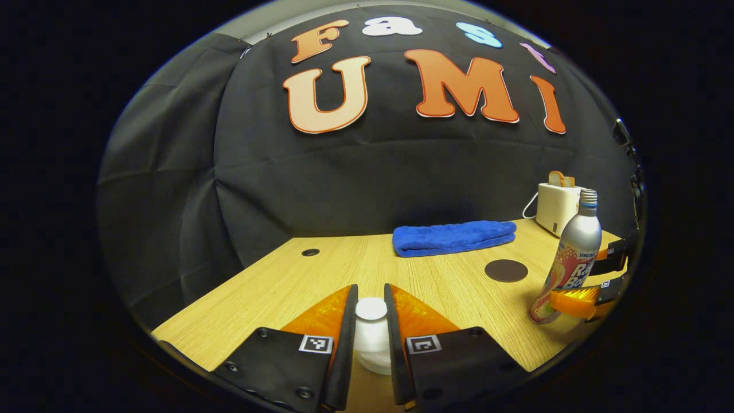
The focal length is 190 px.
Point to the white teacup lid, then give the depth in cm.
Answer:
(372, 339), 8.1 cm

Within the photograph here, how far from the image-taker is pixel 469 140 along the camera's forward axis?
46.8cm

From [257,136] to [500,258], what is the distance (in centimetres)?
85.1

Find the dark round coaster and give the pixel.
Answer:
(506,271)

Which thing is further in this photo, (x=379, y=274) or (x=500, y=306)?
(x=379, y=274)

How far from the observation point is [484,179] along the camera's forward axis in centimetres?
50.2

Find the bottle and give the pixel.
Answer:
(574, 252)

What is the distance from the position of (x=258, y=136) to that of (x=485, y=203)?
0.845 m

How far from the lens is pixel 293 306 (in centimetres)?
26.3

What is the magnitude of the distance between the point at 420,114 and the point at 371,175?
26.6 centimetres

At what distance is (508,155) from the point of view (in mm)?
448

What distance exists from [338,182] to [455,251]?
0.417 meters

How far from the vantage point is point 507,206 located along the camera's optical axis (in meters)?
0.520

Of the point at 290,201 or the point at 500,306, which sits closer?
the point at 500,306

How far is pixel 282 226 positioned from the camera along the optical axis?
2.123 feet

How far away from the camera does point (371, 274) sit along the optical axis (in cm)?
37.7

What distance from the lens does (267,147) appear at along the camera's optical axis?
54.5 cm

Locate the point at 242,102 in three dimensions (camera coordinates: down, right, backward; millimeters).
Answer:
(-489, -498, -478)

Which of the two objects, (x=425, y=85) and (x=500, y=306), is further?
(x=425, y=85)

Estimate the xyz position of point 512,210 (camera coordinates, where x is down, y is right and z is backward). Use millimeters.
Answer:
(0, 535, -522)
